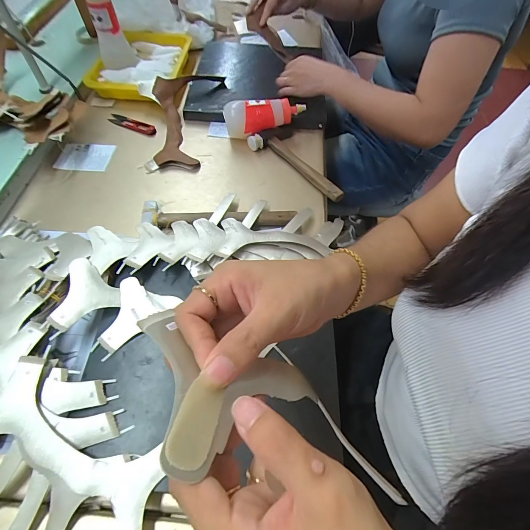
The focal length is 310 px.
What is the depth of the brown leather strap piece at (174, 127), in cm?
63.2
